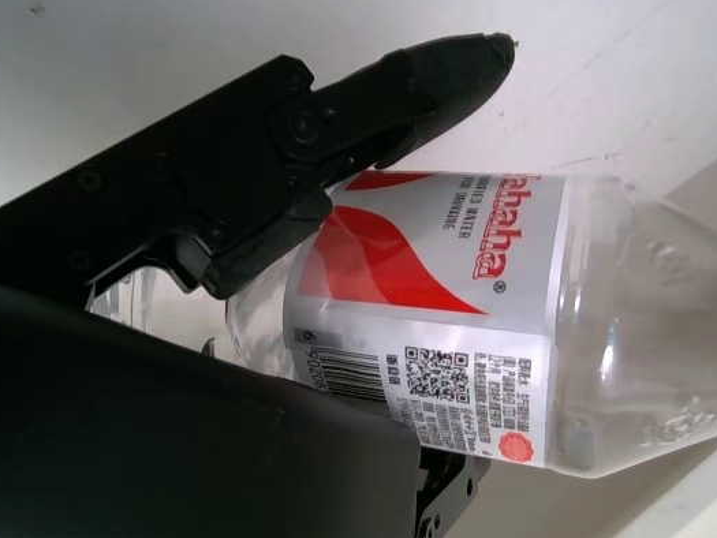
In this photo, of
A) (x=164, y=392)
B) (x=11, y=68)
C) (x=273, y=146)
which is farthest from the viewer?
(x=11, y=68)

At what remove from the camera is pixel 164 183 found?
77mm

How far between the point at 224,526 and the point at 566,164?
1.500ft

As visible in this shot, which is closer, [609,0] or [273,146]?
[273,146]

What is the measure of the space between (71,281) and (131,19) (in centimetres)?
13.9

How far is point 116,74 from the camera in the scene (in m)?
0.185

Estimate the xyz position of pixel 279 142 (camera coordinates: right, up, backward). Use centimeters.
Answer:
(-1.2, 1.9, -8.3)

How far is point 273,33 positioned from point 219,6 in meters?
0.024

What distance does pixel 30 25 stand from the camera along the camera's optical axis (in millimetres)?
164

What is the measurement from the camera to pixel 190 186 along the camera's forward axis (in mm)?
78

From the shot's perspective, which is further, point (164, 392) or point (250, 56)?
point (250, 56)

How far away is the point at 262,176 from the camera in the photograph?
0.268ft

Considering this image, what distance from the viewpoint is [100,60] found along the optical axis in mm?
180

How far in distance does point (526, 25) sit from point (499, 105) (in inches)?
2.01

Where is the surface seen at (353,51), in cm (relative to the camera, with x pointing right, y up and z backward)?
(-0.2, 9.4, -23.6)

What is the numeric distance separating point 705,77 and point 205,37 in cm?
51.8

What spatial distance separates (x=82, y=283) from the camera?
2.83 inches

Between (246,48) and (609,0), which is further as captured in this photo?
(609,0)

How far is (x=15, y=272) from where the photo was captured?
6.9 cm

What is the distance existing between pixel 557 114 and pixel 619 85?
7.2 cm

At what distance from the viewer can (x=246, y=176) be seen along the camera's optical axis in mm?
81

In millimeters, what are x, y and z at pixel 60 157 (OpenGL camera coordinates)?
(-102, 38, -190)

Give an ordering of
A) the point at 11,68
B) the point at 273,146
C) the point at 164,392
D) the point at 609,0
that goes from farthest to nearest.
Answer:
the point at 609,0, the point at 11,68, the point at 273,146, the point at 164,392
